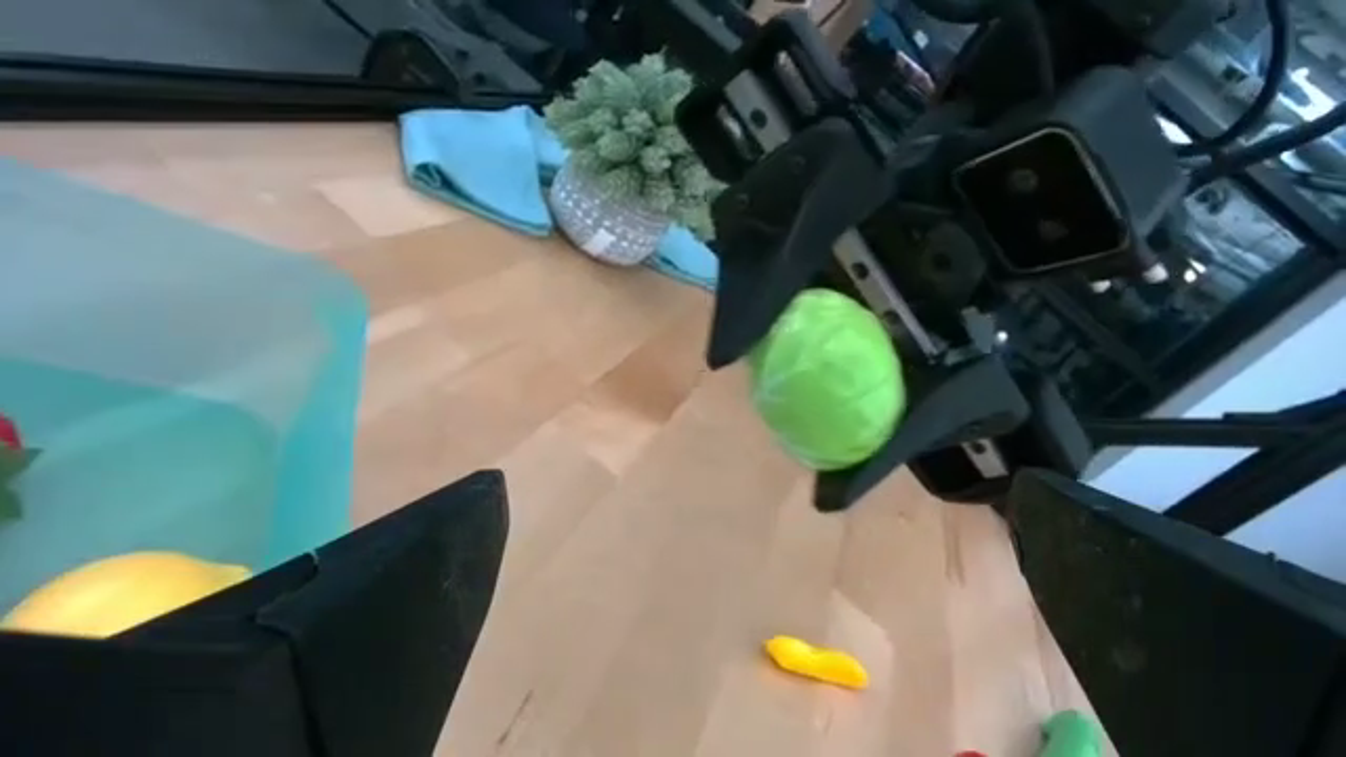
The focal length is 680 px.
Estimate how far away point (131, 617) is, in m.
0.150
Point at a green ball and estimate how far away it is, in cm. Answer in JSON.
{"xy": [829, 392], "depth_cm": 17.8}
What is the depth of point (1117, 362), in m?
3.241
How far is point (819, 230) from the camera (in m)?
0.202
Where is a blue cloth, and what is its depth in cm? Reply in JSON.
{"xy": [484, 156], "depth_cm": 50.0}
